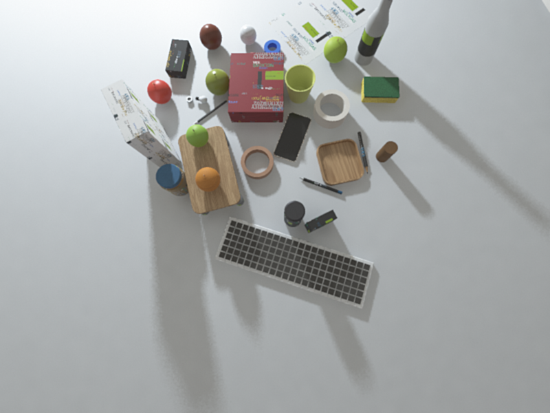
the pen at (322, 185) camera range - 78.9 cm
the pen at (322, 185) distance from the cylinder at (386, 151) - 20.2 cm
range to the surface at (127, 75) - 89.0 cm
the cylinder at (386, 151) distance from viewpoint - 74.1 cm
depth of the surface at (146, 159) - 83.1 cm
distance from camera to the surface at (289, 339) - 72.0 cm
